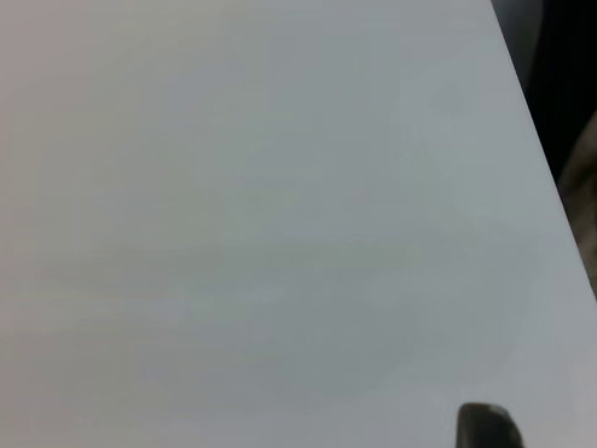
Prompt: please estimate depth for the surface at column 429, row 25
Answer in cm. A rough figure will do.
Response: 70 cm.

Prompt: So how far away from us is the surface at column 86, row 121 in this picture? Answer in cm. A rough figure will do.
Response: 62 cm.

Prompt: Please estimate how far the surface at column 459, row 163 lies from the surface at column 459, row 93. Answer in cm. A rough figure will do.
Response: 8 cm.

